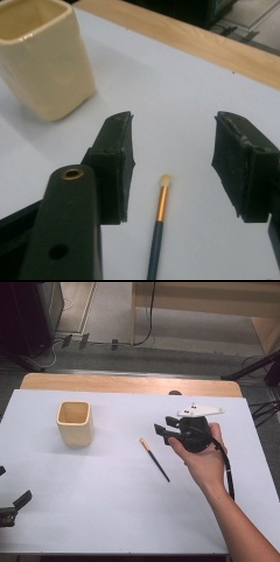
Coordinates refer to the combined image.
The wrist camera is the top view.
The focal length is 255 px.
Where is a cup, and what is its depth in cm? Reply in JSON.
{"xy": [33, 55], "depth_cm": 23.3}
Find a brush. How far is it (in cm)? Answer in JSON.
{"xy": [159, 232], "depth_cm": 21.8}
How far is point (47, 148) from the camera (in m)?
0.285
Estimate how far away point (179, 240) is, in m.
0.218
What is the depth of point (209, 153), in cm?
27.1
